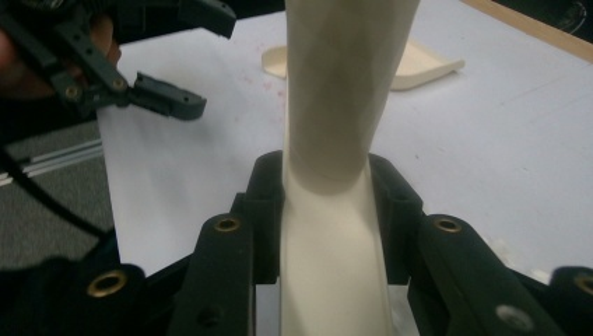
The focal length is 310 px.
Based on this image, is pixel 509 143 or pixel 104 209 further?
pixel 104 209

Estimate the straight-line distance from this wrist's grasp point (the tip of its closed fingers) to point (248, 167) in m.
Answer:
0.130

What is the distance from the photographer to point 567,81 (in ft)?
1.029

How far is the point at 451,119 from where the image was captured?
0.272 metres

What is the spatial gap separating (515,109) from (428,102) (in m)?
0.080

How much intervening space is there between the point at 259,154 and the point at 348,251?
172 mm

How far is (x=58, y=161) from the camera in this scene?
111.9cm

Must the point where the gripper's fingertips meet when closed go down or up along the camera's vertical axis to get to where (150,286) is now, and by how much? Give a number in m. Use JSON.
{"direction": "down", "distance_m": 0.018}

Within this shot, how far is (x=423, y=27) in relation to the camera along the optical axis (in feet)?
1.269

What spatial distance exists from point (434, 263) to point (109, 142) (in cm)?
26.5

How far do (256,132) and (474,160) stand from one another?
0.179 metres

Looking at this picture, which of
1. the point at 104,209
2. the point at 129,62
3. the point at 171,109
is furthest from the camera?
the point at 104,209

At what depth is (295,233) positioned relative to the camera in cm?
8.3

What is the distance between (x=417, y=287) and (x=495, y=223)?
167 millimetres

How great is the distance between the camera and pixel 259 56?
13.20 inches

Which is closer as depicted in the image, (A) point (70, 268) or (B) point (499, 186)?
(B) point (499, 186)

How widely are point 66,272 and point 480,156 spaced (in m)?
0.351

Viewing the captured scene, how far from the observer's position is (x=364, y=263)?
0.253 ft

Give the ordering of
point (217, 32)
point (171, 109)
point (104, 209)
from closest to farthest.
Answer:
1. point (171, 109)
2. point (217, 32)
3. point (104, 209)

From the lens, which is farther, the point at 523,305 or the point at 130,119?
the point at 130,119

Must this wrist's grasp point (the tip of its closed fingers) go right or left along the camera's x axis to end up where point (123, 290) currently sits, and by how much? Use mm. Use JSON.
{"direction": "left", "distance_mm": 41}

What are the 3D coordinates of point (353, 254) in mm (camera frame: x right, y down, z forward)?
(15, 22, 79)

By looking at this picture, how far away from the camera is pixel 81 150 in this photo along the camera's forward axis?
1.157 metres

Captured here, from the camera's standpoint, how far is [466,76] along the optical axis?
0.318 m

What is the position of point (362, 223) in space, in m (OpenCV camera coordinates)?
(0.019, 0.015, 0.084)

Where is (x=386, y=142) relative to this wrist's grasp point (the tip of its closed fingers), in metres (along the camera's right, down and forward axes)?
(0.067, -0.028, 0.140)

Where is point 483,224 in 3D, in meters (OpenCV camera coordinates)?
(0.126, 0.038, 0.204)
